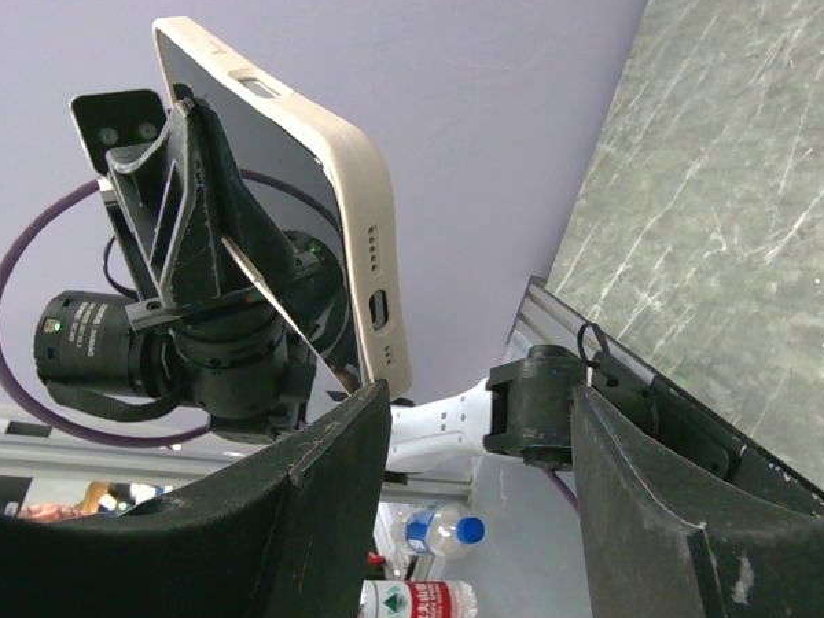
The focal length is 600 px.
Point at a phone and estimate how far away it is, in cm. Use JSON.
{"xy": [309, 162], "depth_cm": 12.6}
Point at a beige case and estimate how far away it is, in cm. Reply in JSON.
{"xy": [317, 128], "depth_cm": 12.2}
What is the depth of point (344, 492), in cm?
10.6
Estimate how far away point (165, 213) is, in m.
0.23
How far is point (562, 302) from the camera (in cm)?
68.8
